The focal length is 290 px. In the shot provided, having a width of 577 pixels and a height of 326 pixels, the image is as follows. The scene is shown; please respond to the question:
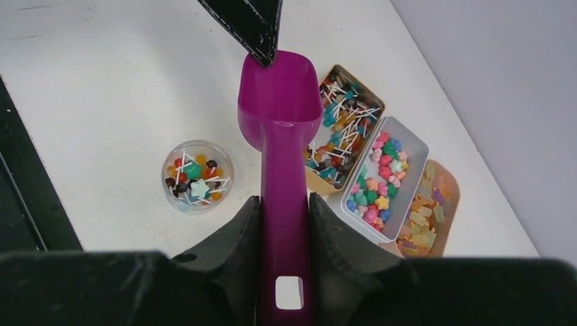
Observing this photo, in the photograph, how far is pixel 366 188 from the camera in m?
0.48

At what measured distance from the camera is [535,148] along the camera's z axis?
0.54m

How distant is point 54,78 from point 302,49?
0.37 metres

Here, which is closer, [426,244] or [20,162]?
[20,162]

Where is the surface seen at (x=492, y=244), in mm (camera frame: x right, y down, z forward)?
(402, 155, 573)

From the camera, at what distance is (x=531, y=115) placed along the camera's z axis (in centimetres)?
52.7

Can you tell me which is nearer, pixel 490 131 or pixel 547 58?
pixel 547 58

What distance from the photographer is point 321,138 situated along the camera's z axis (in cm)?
48.9

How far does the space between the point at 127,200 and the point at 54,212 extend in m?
0.08

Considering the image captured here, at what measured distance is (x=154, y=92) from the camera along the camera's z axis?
0.41 metres

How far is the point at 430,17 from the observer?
606mm

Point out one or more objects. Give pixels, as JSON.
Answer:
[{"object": "magenta scoop", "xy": [280, 102]}]

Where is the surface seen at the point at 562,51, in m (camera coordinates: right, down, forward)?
(0.432, -0.181, 0.462)

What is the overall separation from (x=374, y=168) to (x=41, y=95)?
48.2 cm

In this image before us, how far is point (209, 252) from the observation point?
0.252 ft

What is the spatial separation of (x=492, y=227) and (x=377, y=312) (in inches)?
26.59

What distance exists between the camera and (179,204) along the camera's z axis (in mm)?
372

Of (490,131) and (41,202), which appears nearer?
(41,202)
